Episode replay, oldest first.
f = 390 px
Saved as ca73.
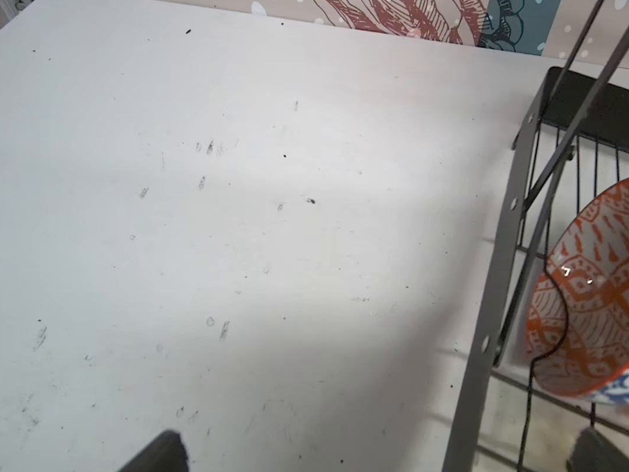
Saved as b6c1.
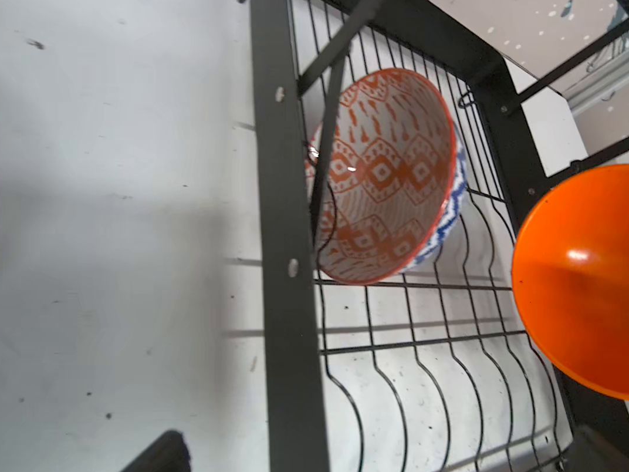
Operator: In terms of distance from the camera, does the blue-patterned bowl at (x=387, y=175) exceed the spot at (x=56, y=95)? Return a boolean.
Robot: true
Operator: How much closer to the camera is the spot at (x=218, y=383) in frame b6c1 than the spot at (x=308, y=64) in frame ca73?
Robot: 8.0 in
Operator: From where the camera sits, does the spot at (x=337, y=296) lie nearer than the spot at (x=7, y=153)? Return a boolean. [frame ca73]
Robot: true
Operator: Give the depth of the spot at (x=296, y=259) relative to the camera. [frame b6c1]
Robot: about 7.4 in
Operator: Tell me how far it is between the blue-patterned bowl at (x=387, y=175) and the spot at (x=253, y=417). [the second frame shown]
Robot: about 6.3 in
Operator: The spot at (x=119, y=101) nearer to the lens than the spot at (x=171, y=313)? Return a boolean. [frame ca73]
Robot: false
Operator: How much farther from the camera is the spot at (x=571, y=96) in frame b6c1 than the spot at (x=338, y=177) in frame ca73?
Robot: 16.7 in
